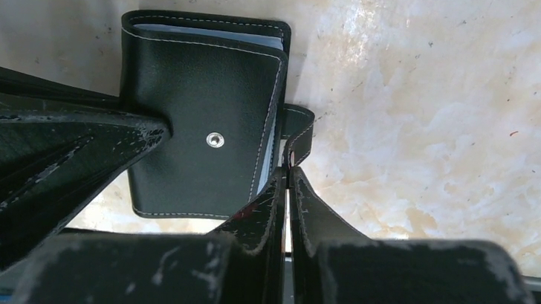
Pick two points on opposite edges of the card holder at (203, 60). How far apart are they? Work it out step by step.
Real span ≈ 11.0 cm
Opposite edges: (202, 217), (206, 14)
Span in the image = √((206 − 202)² + (217 − 14)²) = 203 px
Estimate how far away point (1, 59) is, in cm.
15.1
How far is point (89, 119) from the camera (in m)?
0.119
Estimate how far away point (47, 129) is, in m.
0.108
